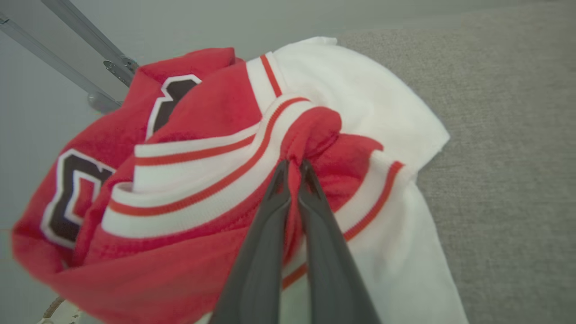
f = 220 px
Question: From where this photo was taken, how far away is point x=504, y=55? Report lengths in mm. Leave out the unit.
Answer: 125

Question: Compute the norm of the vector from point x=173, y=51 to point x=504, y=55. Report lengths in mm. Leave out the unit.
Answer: 524

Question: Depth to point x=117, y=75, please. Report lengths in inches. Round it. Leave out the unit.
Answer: 20

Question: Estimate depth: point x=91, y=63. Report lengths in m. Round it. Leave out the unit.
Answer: 0.44

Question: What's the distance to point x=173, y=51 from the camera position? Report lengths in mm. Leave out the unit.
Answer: 458

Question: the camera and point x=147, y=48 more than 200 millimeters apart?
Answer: yes

